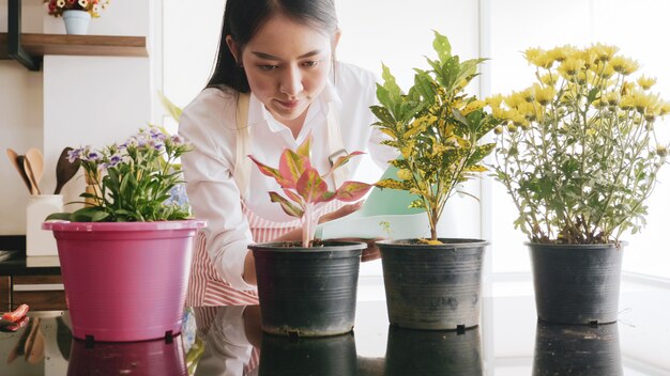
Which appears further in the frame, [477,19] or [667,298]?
[477,19]

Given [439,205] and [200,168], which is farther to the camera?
[200,168]

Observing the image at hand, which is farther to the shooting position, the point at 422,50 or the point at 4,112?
the point at 422,50

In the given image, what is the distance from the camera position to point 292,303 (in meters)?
0.82

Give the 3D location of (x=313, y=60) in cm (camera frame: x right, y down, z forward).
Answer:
(-4, -23, 125)

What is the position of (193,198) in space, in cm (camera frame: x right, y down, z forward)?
(-29, 2, 143)

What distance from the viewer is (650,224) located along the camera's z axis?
3.09 metres

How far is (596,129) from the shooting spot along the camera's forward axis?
960 mm

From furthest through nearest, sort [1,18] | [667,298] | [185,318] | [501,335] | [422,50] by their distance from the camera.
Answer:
[422,50] > [1,18] > [667,298] > [185,318] > [501,335]

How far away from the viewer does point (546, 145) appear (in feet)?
3.10

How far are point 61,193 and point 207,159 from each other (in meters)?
1.80

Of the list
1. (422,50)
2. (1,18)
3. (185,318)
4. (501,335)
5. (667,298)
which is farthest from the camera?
(422,50)

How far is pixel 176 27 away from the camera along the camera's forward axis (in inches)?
134

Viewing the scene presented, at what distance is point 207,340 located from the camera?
0.86 meters

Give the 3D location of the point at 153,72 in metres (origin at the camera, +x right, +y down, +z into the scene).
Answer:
(-0.86, -0.55, 3.27)

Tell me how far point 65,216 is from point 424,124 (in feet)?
1.56

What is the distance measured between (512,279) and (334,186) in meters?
2.30

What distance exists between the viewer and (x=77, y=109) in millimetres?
2969

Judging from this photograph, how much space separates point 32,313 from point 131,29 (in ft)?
6.93

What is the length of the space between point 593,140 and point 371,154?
927 mm

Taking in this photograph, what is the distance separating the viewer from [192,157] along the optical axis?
1.43 metres

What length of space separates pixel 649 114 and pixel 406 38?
2.77 meters

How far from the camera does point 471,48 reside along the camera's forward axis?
368 cm
